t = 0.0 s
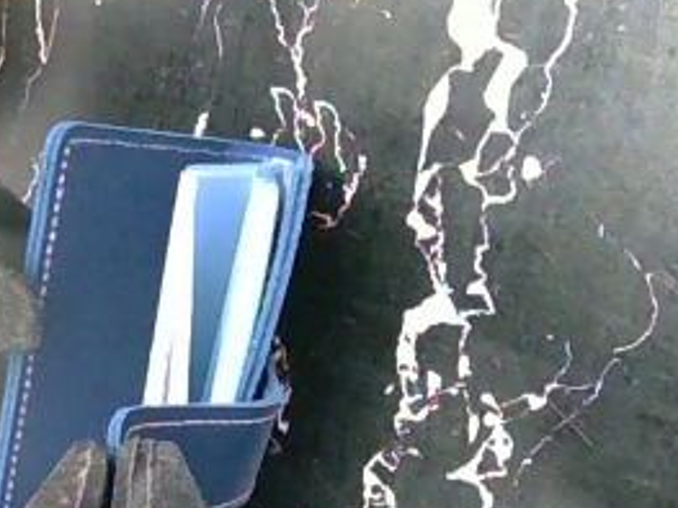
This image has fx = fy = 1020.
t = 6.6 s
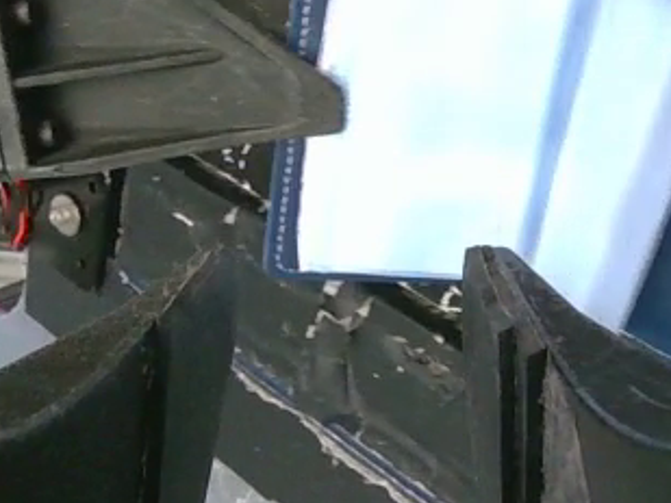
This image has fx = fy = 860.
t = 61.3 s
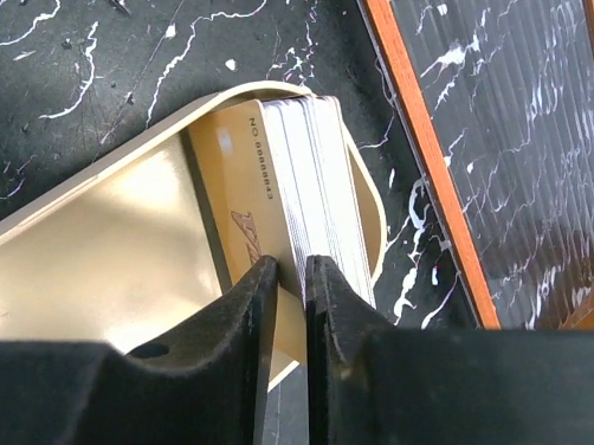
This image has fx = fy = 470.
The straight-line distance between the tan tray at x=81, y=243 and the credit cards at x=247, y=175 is 70 millimetres.
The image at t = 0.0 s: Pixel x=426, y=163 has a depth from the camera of 246 millimetres.
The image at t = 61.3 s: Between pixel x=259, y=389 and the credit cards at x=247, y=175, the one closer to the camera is pixel x=259, y=389.
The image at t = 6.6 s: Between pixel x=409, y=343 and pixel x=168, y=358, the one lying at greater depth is pixel x=409, y=343.
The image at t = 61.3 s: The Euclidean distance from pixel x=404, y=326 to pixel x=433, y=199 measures 76 millimetres.
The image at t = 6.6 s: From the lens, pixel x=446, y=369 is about 299 millimetres away.
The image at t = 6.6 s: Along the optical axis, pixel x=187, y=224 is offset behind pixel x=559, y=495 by 281 millimetres.
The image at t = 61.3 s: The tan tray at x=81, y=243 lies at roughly 176 millimetres from the camera.
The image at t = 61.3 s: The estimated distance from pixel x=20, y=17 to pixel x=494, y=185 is 255 millimetres.
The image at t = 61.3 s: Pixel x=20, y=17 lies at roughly 159 millimetres from the camera.
